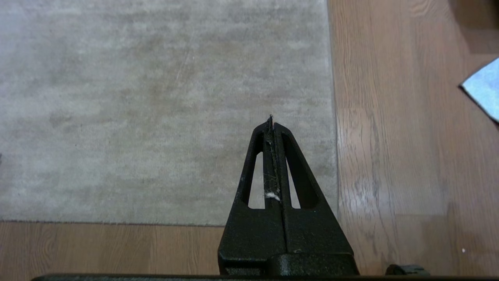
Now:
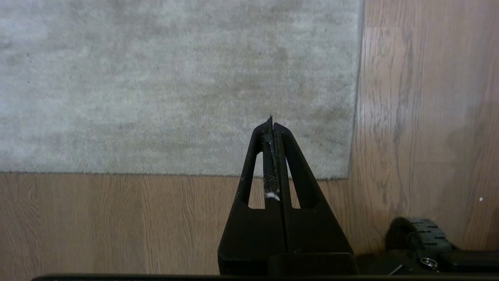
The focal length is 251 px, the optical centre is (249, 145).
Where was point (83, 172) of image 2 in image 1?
[102, 222]
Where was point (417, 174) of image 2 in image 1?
[400, 225]
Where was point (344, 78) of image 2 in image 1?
[325, 143]
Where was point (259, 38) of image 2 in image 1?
[258, 114]
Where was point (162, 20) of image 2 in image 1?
[187, 102]
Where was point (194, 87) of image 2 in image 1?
[207, 150]
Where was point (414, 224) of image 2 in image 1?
[402, 267]
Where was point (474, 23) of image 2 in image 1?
[417, 106]
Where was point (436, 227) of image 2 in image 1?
[422, 269]
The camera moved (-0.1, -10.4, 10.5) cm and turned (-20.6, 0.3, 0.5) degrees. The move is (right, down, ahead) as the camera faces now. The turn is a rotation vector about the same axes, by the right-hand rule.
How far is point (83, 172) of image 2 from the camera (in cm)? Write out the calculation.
In image 1: (102, 222)
Lens distortion: small
Without the rotation = (102, 222) rotated by (20.6, -0.3, -0.5) degrees = (107, 131)
Parallax in y = 131 - 172 = -41 px
Pixels from centre = 131 - 145 = -14 px
Depth = (focal length × move down - pixels from centre × move ahead) / parallax = (251 × (-10.4) - (-14) × 10.5) / (-41) = (-2610.4 - (-147)) / (-41) = -2463.4 / (-41) = 60.1 cm
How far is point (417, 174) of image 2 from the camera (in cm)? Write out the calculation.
In image 1: (400, 225)
Lens distortion: small
Without the rotation = (400, 225) rotated by (20.6, -0.3, -0.5) degrees = (392, 131)
Parallax in y = 131 - 174 = -43 px
Pixels from centre = 131 - 145 = -14 px
Depth = (focal length × move down - pixels from centre × move ahead) / parallax = (251 × (-10.4) - (-14) × 10.5) / (-43) = (-2610.4 - (-147)) / (-43) = -2463.4 / (-43) = 57.3 cm
